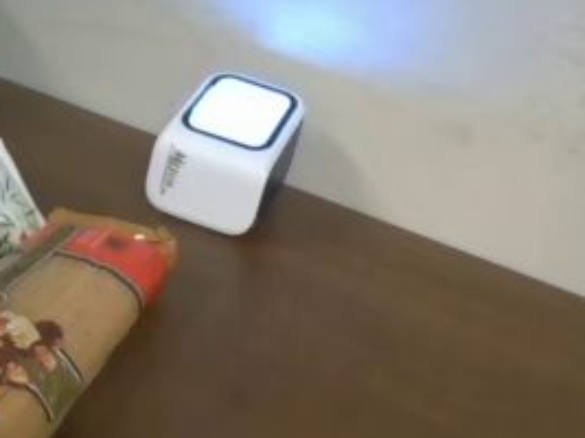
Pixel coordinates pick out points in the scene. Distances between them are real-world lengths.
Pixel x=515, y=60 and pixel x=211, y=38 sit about 26.6 cm from each other.
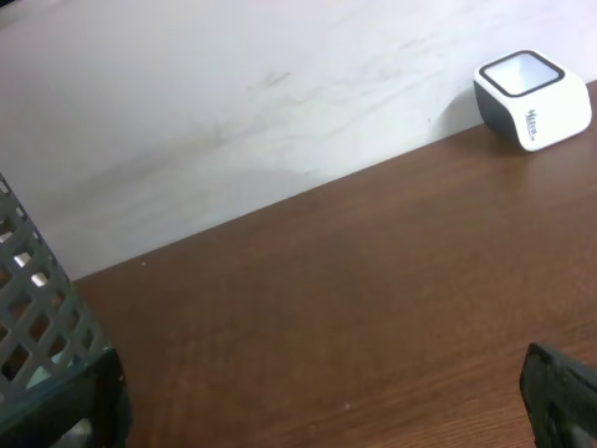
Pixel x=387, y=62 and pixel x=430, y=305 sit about 36.4 cm from each other.
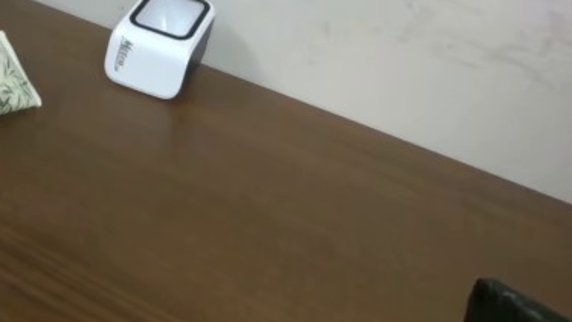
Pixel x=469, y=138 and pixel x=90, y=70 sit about 45.5 cm from each other.
